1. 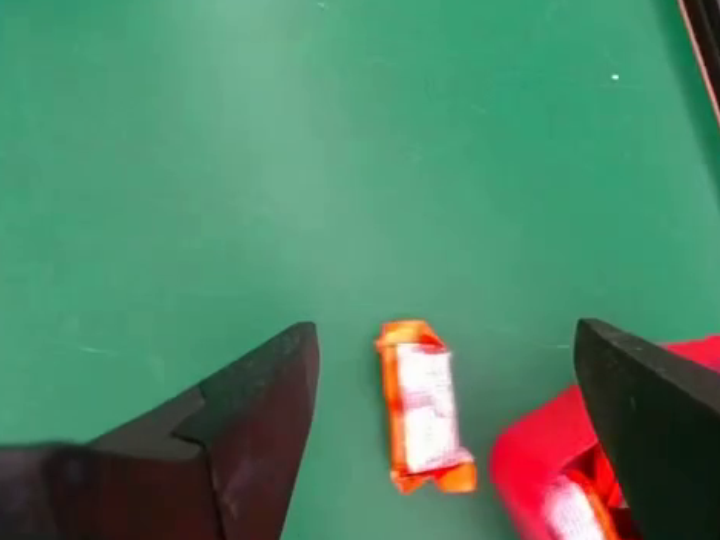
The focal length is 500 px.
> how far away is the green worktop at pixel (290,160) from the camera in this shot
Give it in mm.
235 mm
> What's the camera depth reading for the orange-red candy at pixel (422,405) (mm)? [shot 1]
209 mm
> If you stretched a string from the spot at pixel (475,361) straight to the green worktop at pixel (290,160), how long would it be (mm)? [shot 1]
130 mm
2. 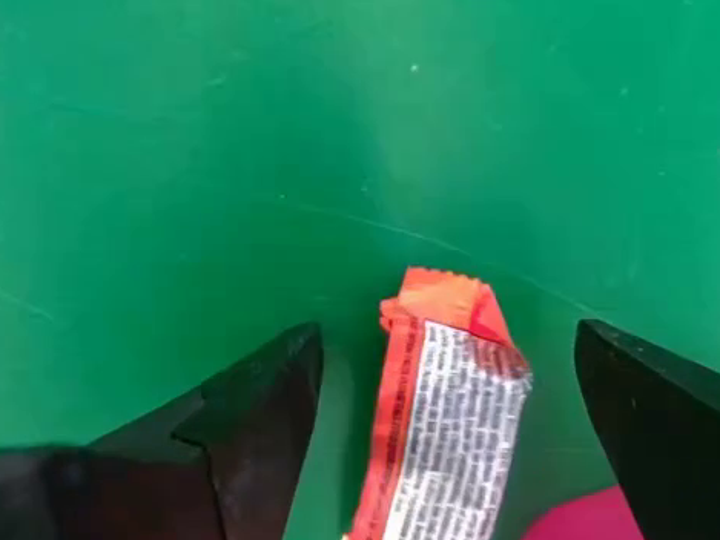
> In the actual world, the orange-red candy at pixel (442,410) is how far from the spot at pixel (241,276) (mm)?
49 mm
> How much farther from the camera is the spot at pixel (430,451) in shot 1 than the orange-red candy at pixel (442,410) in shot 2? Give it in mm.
114 mm
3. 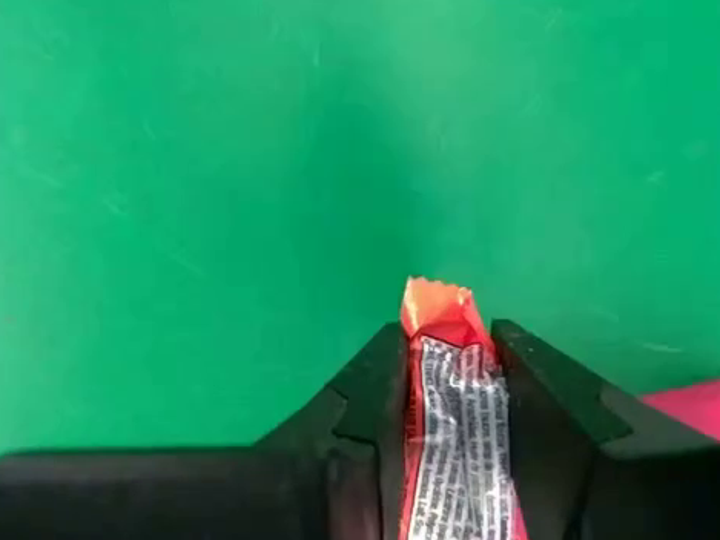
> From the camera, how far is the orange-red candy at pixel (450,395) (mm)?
92 mm
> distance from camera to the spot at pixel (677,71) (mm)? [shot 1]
279 mm
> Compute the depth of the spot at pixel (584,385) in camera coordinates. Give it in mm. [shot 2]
98 mm
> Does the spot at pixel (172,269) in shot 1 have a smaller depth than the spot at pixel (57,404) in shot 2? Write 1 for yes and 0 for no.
0
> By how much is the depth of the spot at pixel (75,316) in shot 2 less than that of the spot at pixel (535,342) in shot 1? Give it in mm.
141 mm
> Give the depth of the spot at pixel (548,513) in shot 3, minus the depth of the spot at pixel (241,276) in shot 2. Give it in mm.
-34 mm
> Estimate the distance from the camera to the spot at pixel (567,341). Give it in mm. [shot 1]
248 mm
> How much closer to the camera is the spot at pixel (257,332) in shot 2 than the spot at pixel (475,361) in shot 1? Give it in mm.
129 mm
